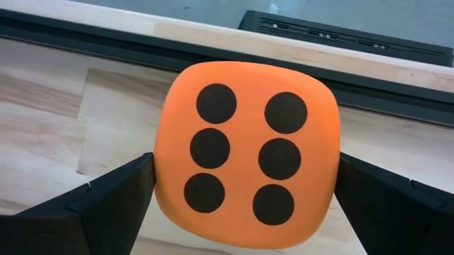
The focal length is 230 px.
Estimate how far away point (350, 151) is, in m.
0.17
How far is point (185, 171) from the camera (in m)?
0.10
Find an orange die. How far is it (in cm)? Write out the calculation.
Location: (246, 149)
Edge pixels: (156, 141), (337, 167)
Span in pixels = √((337 − 156)² + (167 − 141)²) = 183 px
Actual span ≈ 7.6 cm
Distance from the camera = focal length × actual span ÷ span in pixels = 230 × 7.6 ÷ 183 = 9.6 cm
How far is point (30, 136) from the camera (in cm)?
19.2
